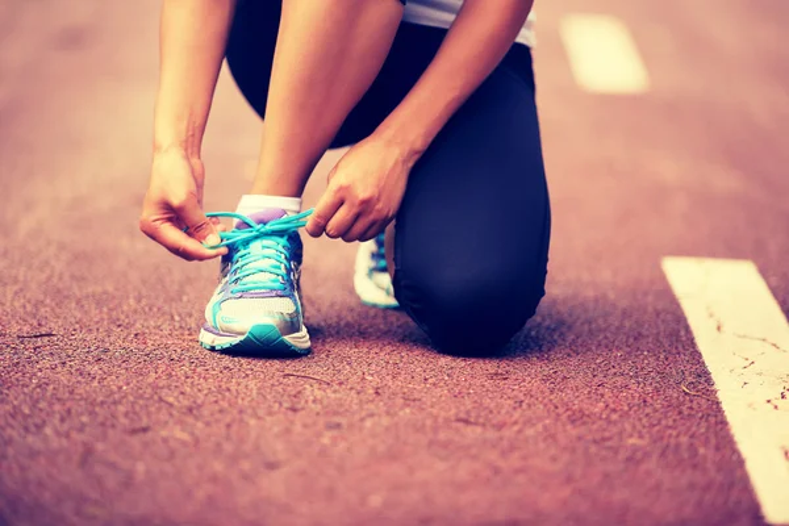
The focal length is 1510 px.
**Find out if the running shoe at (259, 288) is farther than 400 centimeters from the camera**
no

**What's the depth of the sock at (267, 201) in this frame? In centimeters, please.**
153.1 centimeters

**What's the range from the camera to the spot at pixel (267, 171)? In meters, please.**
1.529 meters

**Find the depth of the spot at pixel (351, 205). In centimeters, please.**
147.0 centimeters

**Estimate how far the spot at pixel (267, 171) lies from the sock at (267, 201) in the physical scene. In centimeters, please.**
3.1 centimeters

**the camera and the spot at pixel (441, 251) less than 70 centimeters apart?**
no

